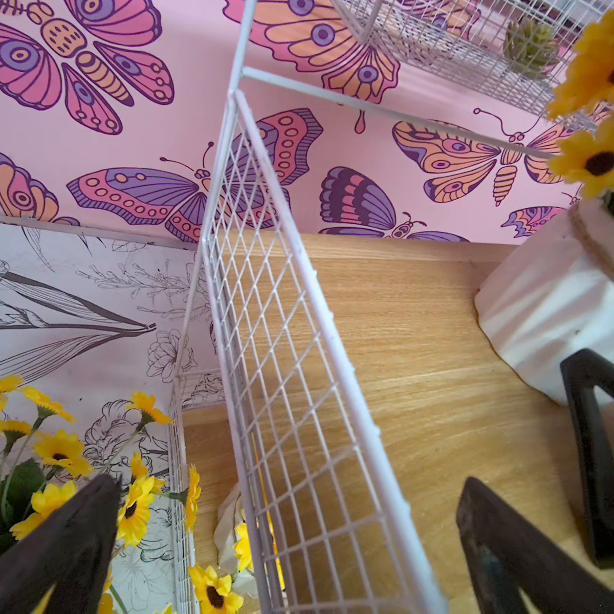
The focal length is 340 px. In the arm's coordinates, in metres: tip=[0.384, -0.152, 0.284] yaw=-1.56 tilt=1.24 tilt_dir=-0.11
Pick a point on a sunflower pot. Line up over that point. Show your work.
Sunflower pot: at (552, 308)
Spot straight below the gripper: (180, 591)
Offset right in the picture ≈ 0.135 m
Offset up in the picture ≈ 0.090 m
Picture right, in the arm's axes = (cos(yaw), sin(yaw)) = (cos(-1.56), sin(-1.56)) = (0.011, -1.000)
Picture up, in the arm's axes = (-sin(yaw), cos(yaw)) = (1.000, 0.011)
Move = offset right * picture right + offset up * picture up = 0.135 * (0.011, -1.000) + 0.090 * (1.000, 0.011) = (0.091, -0.134) m
New position = tip + move = (0.384, -0.152) + (0.091, -0.134) = (0.475, -0.286) m
Distance to move = sqrt(0.091^2 + (-0.134)^2) = 0.162 m
Lined up before moving (within 0.02 m)? 0.162 >= 0.02, so no
